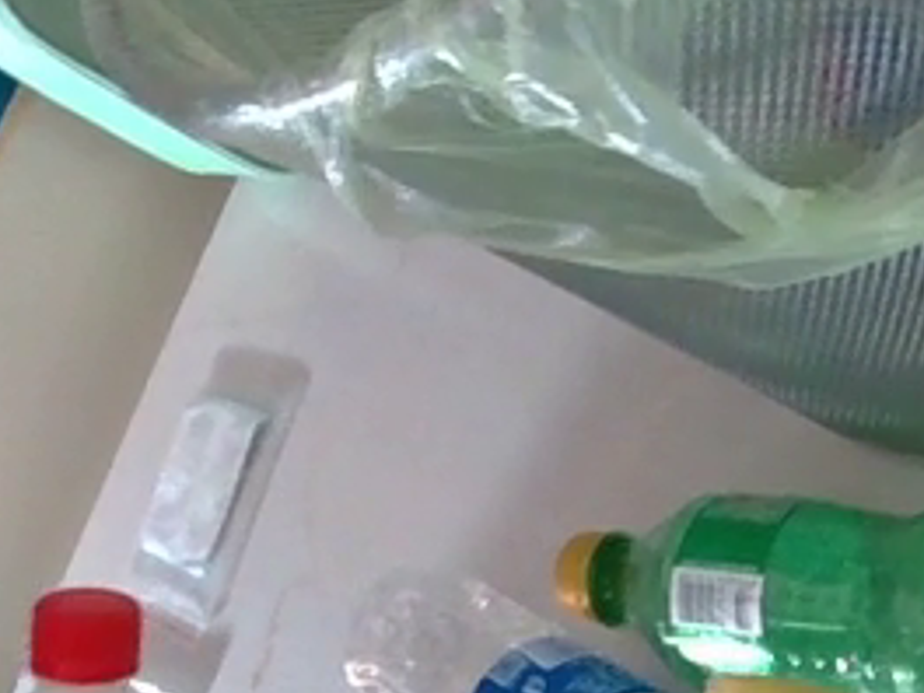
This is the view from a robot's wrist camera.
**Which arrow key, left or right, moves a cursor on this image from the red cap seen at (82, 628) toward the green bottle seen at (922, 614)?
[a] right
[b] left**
a

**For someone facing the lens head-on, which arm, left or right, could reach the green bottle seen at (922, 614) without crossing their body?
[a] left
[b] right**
a

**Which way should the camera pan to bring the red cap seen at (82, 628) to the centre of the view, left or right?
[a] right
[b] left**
b

